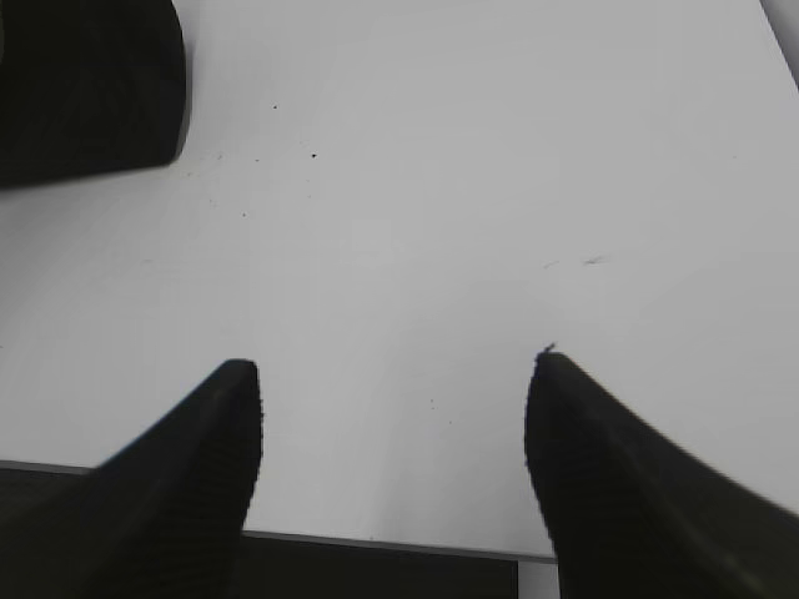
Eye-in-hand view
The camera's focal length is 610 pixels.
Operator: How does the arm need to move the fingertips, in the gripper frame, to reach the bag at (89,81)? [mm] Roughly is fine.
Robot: left 192 / up 23 / forward 321
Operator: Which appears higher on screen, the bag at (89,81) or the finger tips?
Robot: the bag at (89,81)
